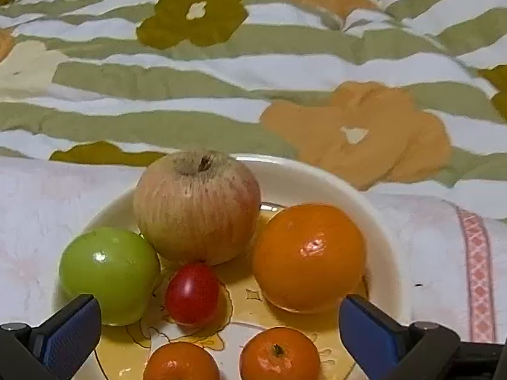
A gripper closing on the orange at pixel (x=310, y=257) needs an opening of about 6.0 cm.
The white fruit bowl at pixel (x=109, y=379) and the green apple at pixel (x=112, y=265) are 6.4 cm apart.
